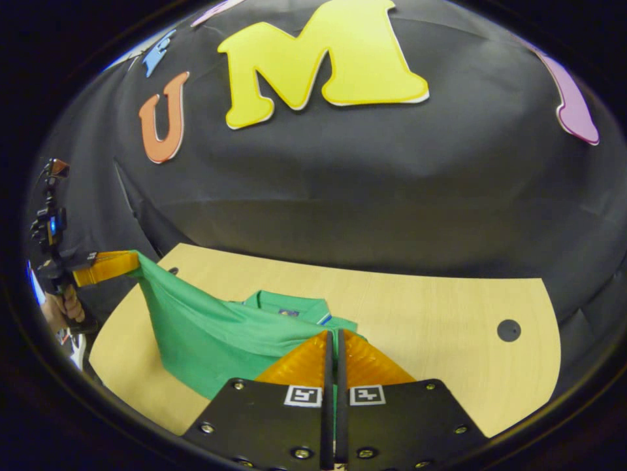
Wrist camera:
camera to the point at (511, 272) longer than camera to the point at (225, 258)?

Nope.

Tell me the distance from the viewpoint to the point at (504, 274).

Around 31.3 cm.

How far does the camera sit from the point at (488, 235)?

Around 28.0 cm.

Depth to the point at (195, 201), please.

Around 49.2 cm.

